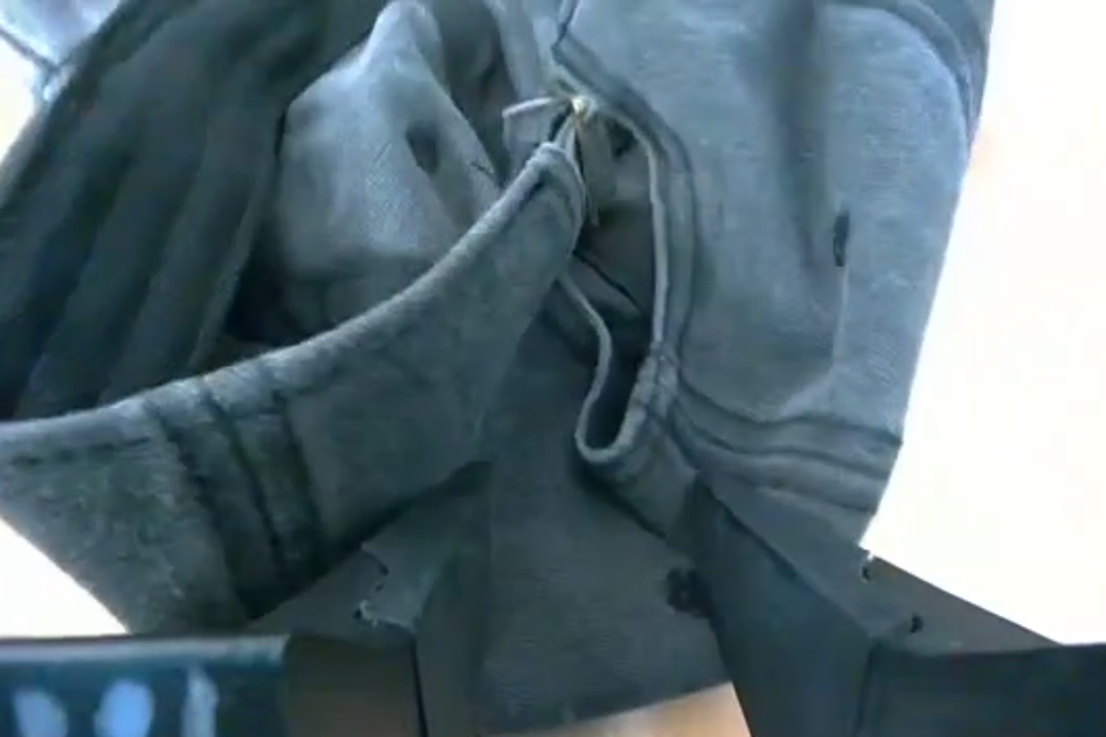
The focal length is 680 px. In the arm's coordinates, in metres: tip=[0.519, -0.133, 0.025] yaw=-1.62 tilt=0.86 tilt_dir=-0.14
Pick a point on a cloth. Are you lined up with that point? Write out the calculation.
Cloth: pixel (378, 246)
Going straight down, the gripper lands at: (601, 499)
Gap right in the image ≈ -0.038 m
Gap up in the image ≈ 0.036 m
Image right, in the arm's axes = (cos(yaw), sin(yaw)) = (cos(-1.62), sin(-1.62)) = (-0.049, -0.999)
Image up, in the arm's axes = (-sin(yaw), cos(yaw)) = (0.999, -0.049)
Move = gap right × image right + gap up × image up = -0.038 × (-0.049, -0.999) + 0.036 × (0.999, -0.049) = (0.038, 0.036) m
Goal = tip + move = (0.519, -0.133) + (0.038, 0.036) = (0.557, -0.097) m
Distance to move = √(0.038² + 0.036²) = 0.052 m
Lined up (within 0.02 m)? 0.052 ≥ 0.02, so no
